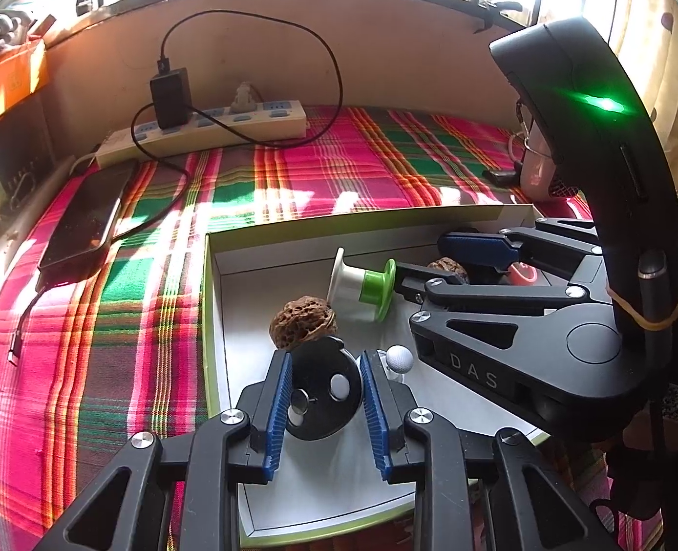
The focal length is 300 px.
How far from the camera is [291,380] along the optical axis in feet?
0.382

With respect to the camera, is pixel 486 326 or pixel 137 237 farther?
pixel 137 237

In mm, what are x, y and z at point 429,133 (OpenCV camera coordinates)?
(126, -194, 367)

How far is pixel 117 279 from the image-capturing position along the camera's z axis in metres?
0.165

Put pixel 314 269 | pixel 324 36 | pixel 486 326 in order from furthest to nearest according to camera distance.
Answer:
pixel 324 36
pixel 314 269
pixel 486 326

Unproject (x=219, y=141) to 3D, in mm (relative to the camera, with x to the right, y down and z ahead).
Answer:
(-128, -146, 285)

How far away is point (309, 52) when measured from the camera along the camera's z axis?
0.331m

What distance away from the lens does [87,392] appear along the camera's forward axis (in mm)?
115

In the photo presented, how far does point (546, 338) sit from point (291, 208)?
18.8cm

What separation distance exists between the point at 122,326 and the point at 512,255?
0.739 feet

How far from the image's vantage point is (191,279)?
172 mm

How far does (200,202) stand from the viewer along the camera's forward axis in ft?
0.723

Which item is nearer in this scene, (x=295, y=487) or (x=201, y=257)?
(x=295, y=487)

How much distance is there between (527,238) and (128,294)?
238 mm

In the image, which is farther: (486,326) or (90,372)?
(90,372)

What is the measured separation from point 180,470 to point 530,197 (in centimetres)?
36.3

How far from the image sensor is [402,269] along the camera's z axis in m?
0.153

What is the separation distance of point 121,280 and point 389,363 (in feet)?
0.580

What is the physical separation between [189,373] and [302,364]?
0.064 m

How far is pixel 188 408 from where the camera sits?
4.82 inches

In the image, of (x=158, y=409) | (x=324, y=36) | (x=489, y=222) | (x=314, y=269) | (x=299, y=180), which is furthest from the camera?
(x=324, y=36)

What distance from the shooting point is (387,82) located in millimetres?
387

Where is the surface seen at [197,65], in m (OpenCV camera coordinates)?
(-0.188, -0.289, 0.302)
